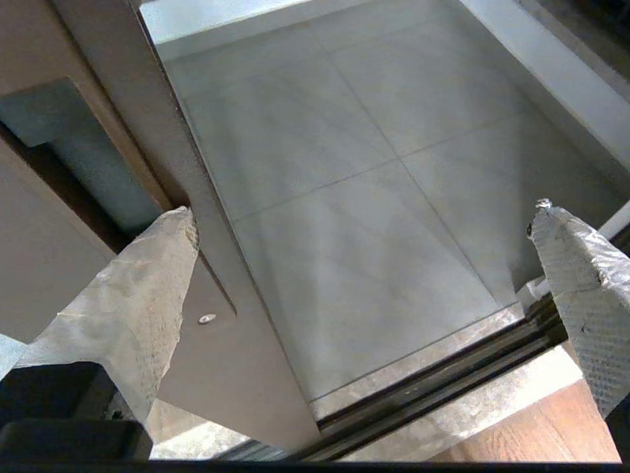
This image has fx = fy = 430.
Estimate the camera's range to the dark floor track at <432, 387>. 1145 mm.
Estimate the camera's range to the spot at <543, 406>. 1107 mm.
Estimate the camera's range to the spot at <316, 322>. 1271 mm.
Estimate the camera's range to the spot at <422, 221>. 1405 mm.
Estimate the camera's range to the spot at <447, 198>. 1441 mm.
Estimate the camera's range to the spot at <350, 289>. 1311 mm.
